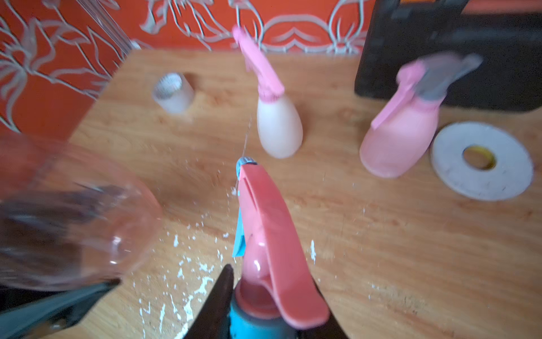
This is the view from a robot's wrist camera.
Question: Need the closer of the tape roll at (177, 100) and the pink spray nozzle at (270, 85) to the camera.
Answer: the pink spray nozzle

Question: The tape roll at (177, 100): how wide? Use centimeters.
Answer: about 10.8 centimeters

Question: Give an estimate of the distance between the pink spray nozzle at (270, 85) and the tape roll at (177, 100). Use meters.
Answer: about 0.337 meters

